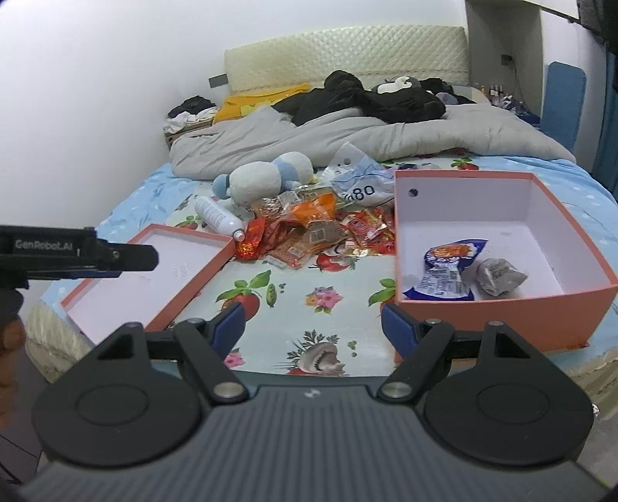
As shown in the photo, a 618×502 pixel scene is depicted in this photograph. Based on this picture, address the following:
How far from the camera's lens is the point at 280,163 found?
72.7 centimetres

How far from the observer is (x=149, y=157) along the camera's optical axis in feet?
5.710

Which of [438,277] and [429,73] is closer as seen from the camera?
[438,277]

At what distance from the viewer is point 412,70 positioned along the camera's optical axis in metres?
1.718

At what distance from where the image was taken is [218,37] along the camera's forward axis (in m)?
1.791

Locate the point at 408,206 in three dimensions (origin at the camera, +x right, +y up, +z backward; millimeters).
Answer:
(197, 69, -574)

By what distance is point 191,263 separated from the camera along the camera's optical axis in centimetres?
58.4

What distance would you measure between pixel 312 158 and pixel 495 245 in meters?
0.567

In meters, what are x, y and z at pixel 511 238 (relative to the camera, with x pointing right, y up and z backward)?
(0.403, 0.004, -0.486)

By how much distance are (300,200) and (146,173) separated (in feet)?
5.175

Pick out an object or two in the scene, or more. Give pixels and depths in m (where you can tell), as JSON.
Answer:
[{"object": "blue packet", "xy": [448, 270], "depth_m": 0.381}, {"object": "deep box", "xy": [579, 239]}, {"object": "small grey packet", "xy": [498, 276], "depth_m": 0.365}]

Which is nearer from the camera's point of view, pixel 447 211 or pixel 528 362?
pixel 528 362

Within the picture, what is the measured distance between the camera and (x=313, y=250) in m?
0.556

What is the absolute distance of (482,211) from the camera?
533 millimetres

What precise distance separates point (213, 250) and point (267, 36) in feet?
6.448

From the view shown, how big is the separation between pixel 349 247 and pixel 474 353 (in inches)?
18.62

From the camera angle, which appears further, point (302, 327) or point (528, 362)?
point (302, 327)

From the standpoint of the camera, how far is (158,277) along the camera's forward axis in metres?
0.560
